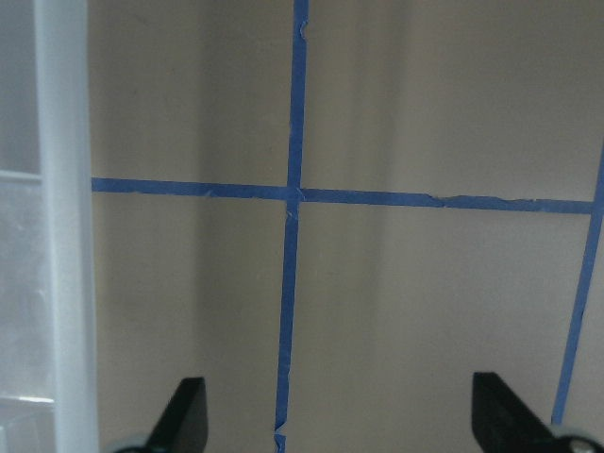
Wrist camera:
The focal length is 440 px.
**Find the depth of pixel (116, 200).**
32 cm.

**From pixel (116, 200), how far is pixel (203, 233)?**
7 cm.

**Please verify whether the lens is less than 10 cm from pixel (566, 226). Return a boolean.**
False

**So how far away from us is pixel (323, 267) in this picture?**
34 cm.

